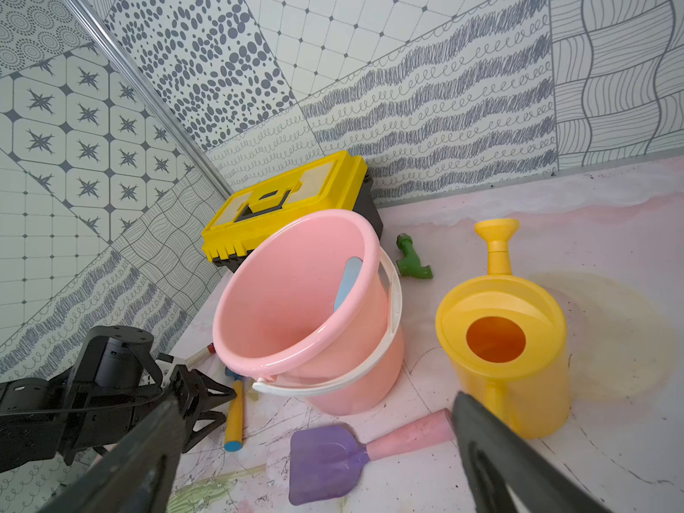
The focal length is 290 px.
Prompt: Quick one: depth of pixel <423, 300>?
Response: about 45.5 centimetres

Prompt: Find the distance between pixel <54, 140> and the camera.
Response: about 54.8 centimetres

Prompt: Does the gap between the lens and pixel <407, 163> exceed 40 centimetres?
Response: yes

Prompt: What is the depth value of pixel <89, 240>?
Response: about 59.4 centimetres

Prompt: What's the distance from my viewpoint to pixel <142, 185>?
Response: about 69.4 centimetres

